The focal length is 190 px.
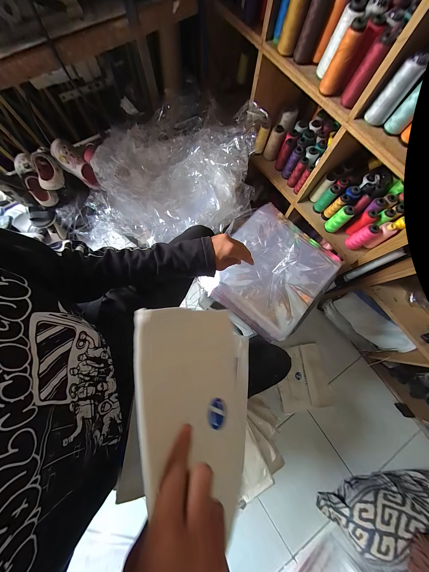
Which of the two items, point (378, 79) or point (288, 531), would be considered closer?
point (378, 79)

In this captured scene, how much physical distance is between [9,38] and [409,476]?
1.931 meters

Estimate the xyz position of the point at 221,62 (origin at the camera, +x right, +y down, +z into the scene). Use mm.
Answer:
(30, -910, 778)

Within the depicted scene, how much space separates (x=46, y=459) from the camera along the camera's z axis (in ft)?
0.590

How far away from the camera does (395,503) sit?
71.1cm

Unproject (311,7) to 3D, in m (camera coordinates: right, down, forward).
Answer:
(0.216, -0.619, 0.424)

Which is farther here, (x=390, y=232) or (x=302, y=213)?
(x=302, y=213)

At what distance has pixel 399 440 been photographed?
876 mm

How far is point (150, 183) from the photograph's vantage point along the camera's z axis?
74.5 centimetres

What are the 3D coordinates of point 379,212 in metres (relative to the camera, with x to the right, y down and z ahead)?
(0.566, -0.253, 0.655)

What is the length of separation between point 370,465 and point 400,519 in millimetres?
185

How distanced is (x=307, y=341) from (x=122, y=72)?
153.8cm

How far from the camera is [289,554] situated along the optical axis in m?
0.785

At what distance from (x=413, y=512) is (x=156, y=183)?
1.549 metres

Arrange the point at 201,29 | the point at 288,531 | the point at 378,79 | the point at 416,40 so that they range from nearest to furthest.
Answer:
the point at 416,40 < the point at 378,79 < the point at 201,29 < the point at 288,531

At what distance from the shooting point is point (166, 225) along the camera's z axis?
0.654m

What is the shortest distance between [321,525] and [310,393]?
51.3 centimetres

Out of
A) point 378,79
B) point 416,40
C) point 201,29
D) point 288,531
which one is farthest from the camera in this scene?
point 288,531

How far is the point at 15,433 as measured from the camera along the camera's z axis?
0.159 metres

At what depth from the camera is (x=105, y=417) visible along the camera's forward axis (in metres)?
0.284

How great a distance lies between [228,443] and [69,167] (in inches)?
45.50

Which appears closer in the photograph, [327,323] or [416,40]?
[416,40]

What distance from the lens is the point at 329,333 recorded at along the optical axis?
3.269 feet
